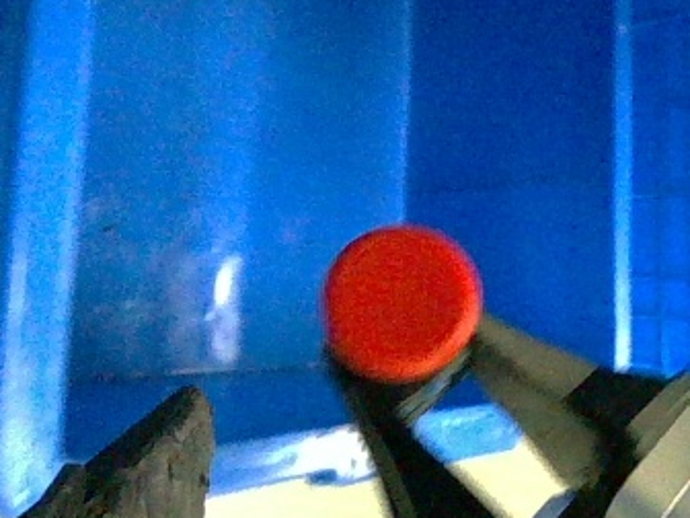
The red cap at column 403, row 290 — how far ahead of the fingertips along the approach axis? 7.7cm
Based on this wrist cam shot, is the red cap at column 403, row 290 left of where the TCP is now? yes
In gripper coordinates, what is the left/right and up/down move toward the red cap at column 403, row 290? 2.1cm to the left and 3.7cm down
